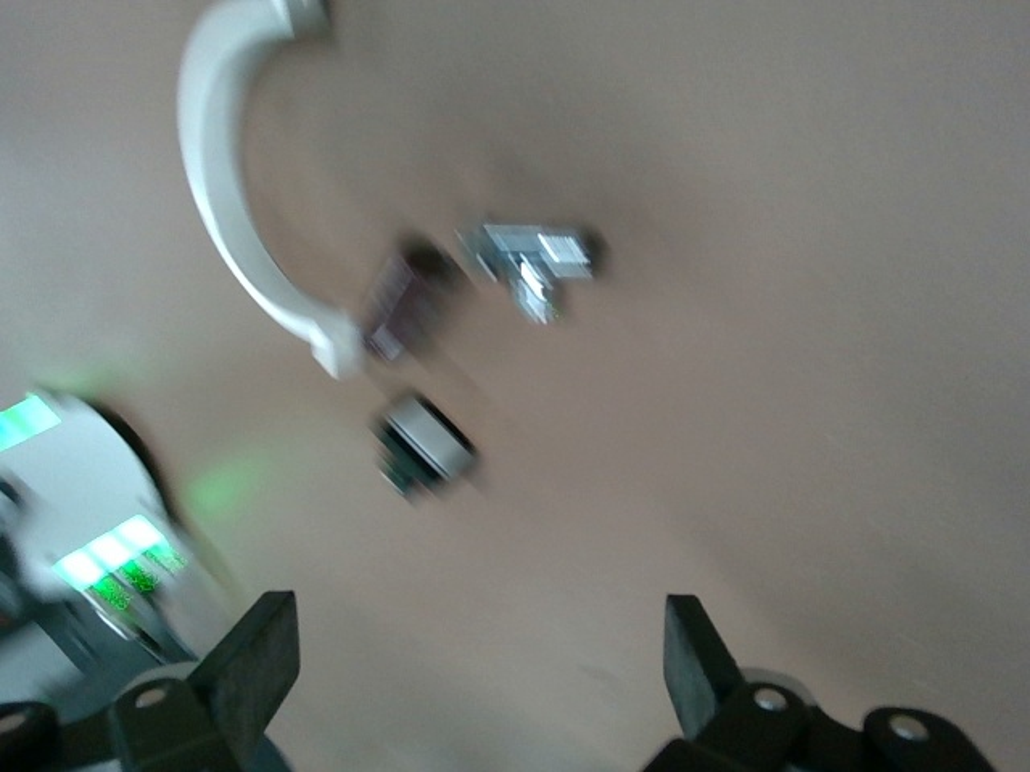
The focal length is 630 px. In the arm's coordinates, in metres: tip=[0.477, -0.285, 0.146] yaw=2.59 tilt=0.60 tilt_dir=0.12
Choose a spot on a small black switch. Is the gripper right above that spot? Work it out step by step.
Small black switch: at (422, 444)
Spot straight below the gripper: (653, 397)
Error right in the picture ≈ -0.118 m
Error up in the picture ≈ -0.043 m
Picture right, in the arm's axes = (cos(yaw), sin(yaw)) = (cos(2.59), sin(2.59)) = (-0.852, 0.524)
Picture up, in the arm's axes = (-sin(yaw), cos(yaw)) = (-0.524, -0.852)
Move = error right * picture right + error up * picture up = -0.118 * (-0.852, 0.524) + (-0.043) * (-0.524, -0.852) = (0.123, -0.025) m
Target = tip + move = (0.477, -0.285) + (0.123, -0.025) = (0.600, -0.310) m
Distance to move = sqrt(0.123^2 + (-0.025)^2) = 0.126 m
Lined up (within 0.02 m)? 0.126 >= 0.02, so no
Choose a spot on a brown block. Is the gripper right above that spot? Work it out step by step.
Brown block: at (395, 298)
Spot straight below the gripper: (653, 397)
Error right in the picture ≈ -0.125 m
Error up in the picture ≈ 0.038 m
Picture right, in the arm's axes = (cos(yaw), sin(yaw)) = (cos(2.59), sin(2.59)) = (-0.852, 0.524)
Picture up, in the arm's axes = (-sin(yaw), cos(yaw)) = (-0.524, -0.852)
Move = error right * picture right + error up * picture up = -0.125 * (-0.852, 0.524) + 0.038 * (-0.524, -0.852) = (0.087, -0.098) m
Target = tip + move = (0.477, -0.285) + (0.087, -0.098) = (0.564, -0.383) m
Distance to move = sqrt(0.087^2 + (-0.098)^2) = 0.131 m
Lined up (within 0.02 m)? 0.131 >= 0.02, so no
